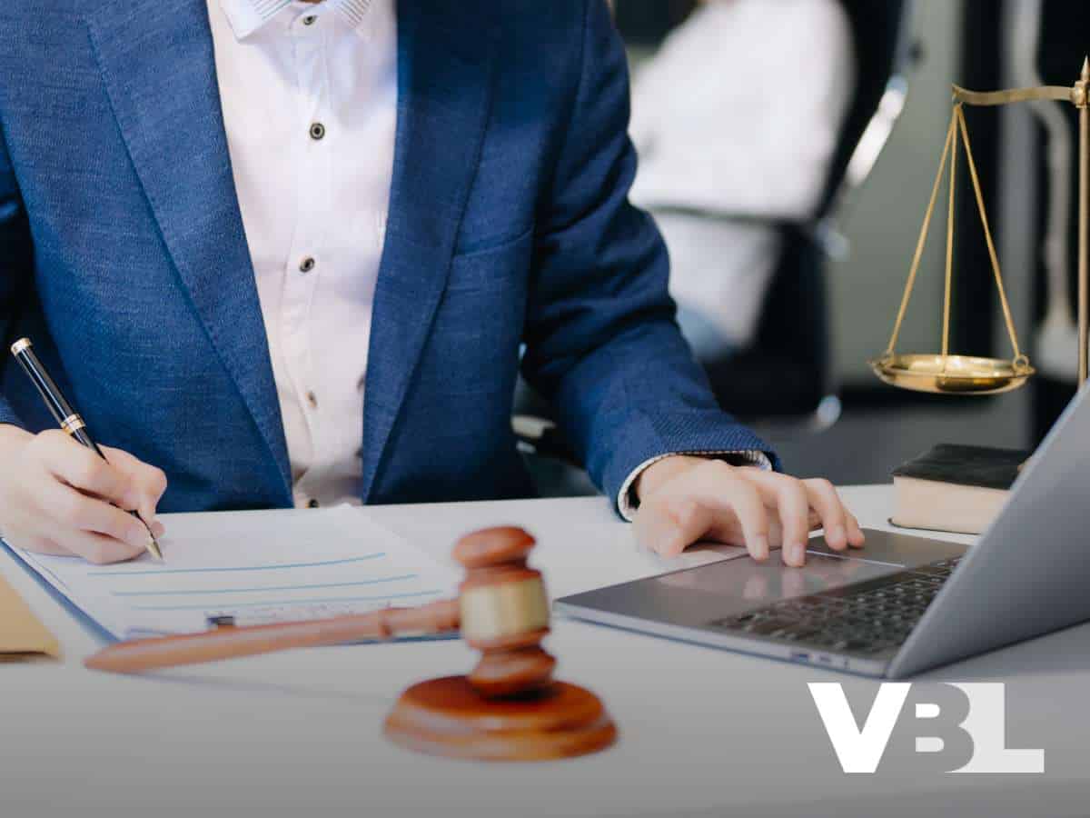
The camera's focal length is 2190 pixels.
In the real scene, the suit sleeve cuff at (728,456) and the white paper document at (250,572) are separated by 1.3 feet, point to point.
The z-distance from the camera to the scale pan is 4.9 feet.
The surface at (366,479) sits 5.4 feet from the camera.
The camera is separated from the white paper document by 4.2 feet.
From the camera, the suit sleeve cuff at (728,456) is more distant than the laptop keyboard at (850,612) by 1.2 feet.
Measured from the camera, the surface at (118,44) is 5.2 feet away.
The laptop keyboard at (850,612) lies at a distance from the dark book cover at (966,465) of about 1.0 feet.
